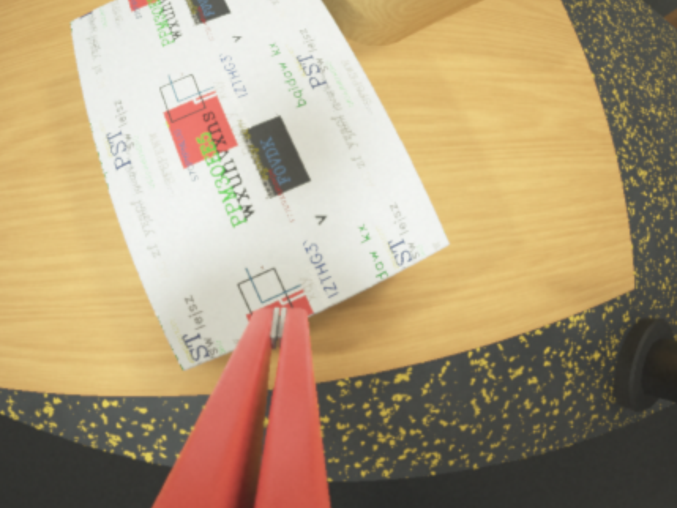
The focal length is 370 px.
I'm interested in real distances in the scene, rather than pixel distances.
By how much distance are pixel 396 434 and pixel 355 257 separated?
129 mm

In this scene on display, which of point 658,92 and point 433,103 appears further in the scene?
point 658,92

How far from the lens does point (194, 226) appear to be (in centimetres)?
15.2

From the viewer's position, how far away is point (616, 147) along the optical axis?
0.882 feet

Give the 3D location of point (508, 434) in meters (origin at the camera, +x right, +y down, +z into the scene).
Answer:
(0.128, 0.137, 0.234)

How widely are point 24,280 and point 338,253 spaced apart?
196mm

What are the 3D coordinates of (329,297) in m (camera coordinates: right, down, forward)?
(-0.004, 0.019, 0.163)

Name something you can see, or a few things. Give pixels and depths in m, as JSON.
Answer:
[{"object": "box", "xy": [245, 150], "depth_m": 0.157}]

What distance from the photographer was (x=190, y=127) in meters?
0.152

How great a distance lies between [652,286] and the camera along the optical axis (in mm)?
274

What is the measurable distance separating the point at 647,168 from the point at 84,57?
1.572 ft

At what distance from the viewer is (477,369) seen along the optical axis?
0.750 feet

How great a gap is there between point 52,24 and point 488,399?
419 mm

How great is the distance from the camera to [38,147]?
17.4 cm

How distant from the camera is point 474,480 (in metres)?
1.212

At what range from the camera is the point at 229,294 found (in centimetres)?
15.4
